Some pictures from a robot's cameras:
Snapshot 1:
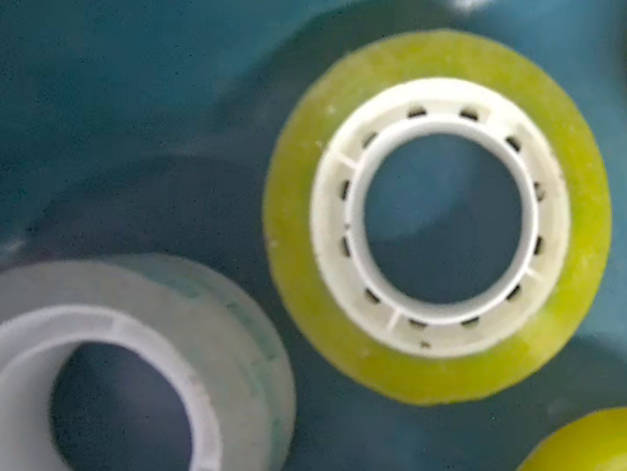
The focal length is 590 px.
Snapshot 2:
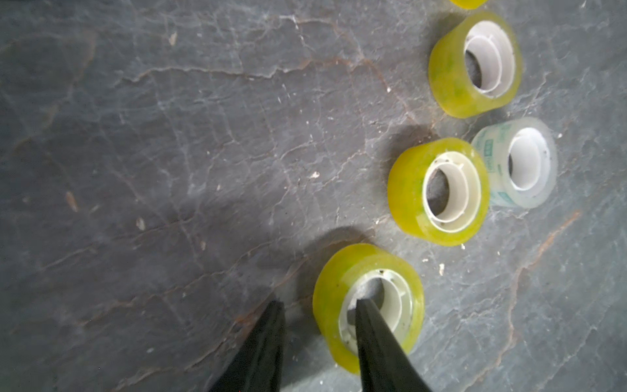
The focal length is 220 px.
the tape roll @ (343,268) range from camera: 0.09 m.
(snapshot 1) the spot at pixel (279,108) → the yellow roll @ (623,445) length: 0.07 m.
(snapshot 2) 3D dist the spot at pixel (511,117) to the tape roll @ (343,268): 0.14 m.
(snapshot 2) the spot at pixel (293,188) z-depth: 0.10 m.
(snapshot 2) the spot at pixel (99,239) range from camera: 0.08 m.
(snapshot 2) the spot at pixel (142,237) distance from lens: 0.08 m.
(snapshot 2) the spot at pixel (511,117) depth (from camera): 0.14 m.
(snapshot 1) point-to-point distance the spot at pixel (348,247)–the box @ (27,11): 0.05 m.
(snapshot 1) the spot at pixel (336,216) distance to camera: 0.09 m.
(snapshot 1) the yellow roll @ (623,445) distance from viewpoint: 0.08 m.
